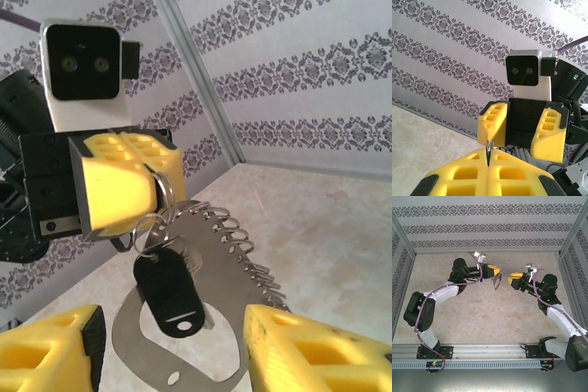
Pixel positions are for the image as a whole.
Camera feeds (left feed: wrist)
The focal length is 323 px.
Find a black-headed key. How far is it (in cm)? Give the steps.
Location: (168, 290)
Edges: (146, 303), (193, 282)
Apparent span = sqrt((193 - 146)**2 + (303 - 282)**2) = 51 px
Actual span ~ 2.6 cm
Depth = focal length * actual span / apparent span = 323 * 2.6 / 51 = 16.5 cm
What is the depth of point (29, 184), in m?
0.188
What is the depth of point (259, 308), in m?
0.086
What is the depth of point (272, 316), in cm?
8.0
